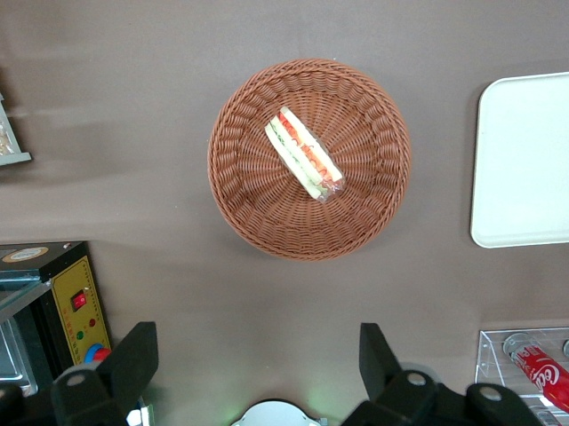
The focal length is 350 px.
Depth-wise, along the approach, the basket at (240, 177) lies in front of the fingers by 40.1 cm.
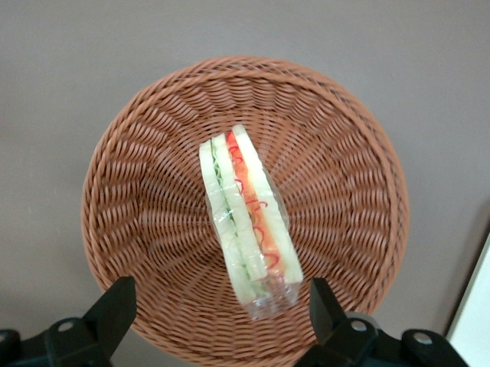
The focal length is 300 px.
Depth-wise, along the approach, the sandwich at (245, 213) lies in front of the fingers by 5.6 cm.
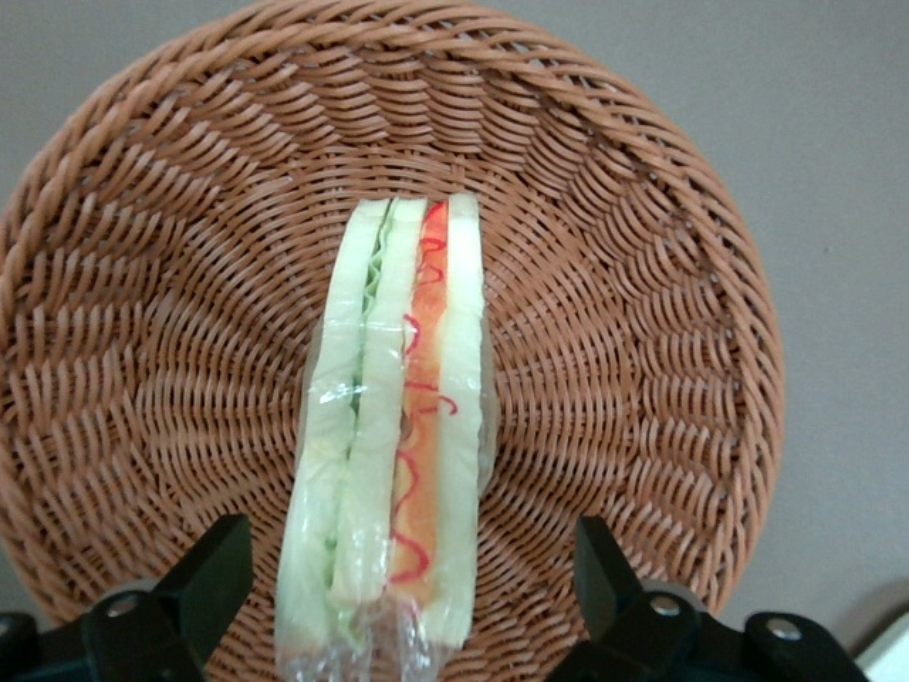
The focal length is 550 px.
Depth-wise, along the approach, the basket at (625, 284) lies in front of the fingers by 7.3 cm.
